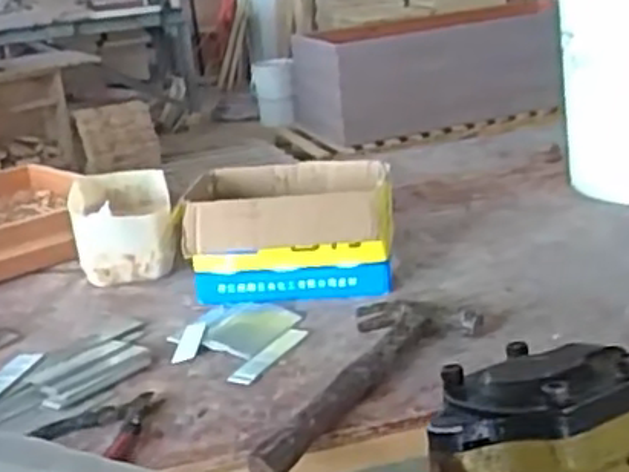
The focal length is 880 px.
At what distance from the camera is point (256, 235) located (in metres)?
1.053

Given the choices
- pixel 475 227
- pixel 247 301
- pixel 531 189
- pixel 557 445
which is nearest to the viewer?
pixel 557 445

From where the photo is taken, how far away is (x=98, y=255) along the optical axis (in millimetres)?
1183

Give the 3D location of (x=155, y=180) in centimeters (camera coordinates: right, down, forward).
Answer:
(-24.2, -8.5, 133.4)

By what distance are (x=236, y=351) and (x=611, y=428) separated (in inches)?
28.32

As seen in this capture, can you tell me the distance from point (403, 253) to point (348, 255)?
19.5 centimetres

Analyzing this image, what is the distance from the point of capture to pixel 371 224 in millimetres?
1029

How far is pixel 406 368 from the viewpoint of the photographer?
90.0cm

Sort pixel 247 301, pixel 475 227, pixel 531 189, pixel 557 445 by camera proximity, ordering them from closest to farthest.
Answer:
pixel 557 445
pixel 247 301
pixel 475 227
pixel 531 189

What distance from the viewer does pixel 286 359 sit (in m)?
0.953

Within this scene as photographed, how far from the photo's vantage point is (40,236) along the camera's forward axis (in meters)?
1.298

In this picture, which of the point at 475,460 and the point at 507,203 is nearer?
the point at 475,460

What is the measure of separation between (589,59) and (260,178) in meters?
0.538

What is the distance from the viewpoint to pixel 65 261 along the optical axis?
4.243ft

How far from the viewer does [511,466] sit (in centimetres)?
28.2

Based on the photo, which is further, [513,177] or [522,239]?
[513,177]

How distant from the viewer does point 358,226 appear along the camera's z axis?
103.1cm

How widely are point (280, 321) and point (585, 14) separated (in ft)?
2.138

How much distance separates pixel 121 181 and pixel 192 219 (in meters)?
0.335

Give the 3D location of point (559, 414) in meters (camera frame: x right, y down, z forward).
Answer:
(0.076, 0.055, 0.276)

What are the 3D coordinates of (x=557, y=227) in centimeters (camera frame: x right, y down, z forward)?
(33.8, -1.2, 123.6)

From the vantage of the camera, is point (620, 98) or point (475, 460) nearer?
point (475, 460)

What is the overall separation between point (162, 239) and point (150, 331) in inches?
5.77
